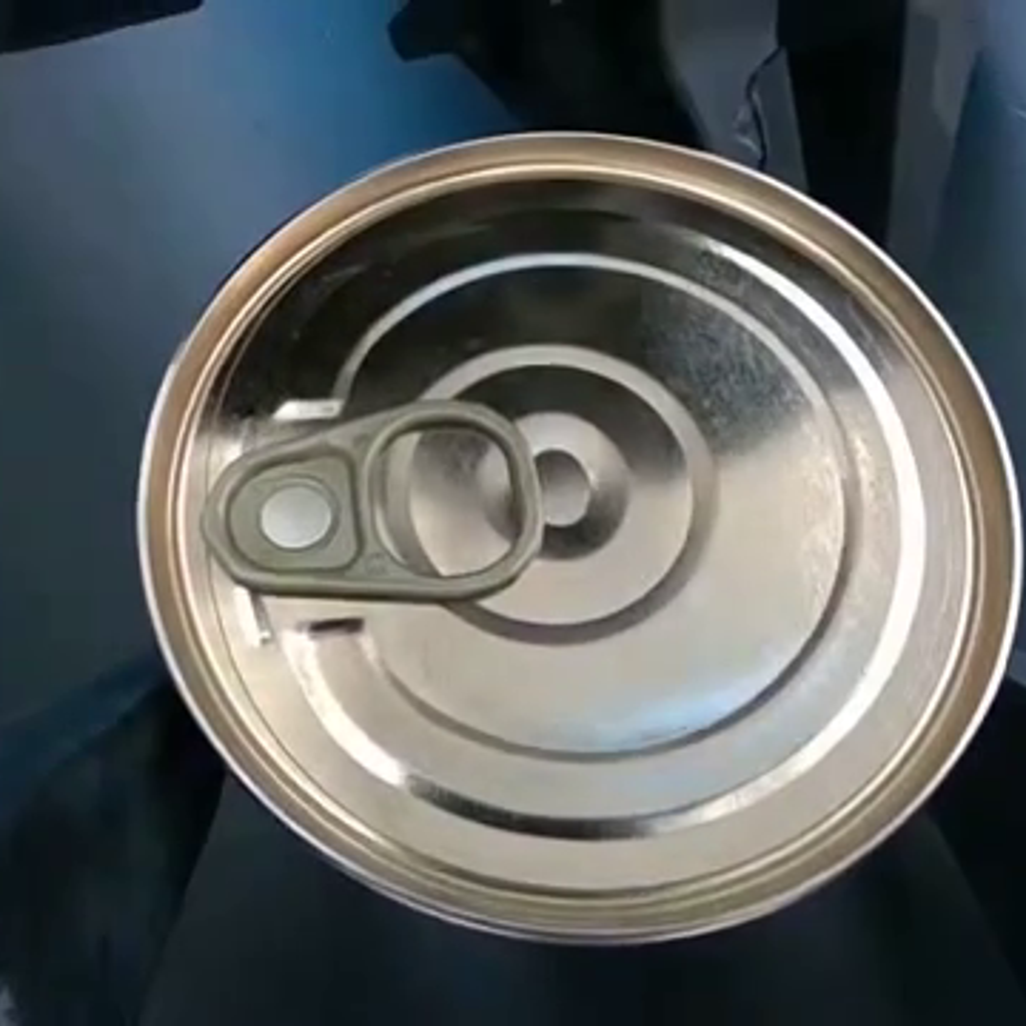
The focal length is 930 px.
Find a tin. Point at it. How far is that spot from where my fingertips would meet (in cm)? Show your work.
Where the fingertips would meet: pixel (591, 671), depth ≈ 10.9 cm
Tin: pixel (577, 511), depth ≈ 9.4 cm
Ahead = object depth − fingertip depth = 9.4 − 10.9 = -1.5 cm
Right of the fingertips ≈ -0.3 cm
Down from the fingertips ≈ -1.9 cm
Straight-line distance = √(ahead² + right² + down²) = √((-1.5)² + (-0.3)² + (-1.9)²) = 2.4 cm
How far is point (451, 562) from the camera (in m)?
0.09
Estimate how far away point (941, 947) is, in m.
0.12
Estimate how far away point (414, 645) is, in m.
0.09
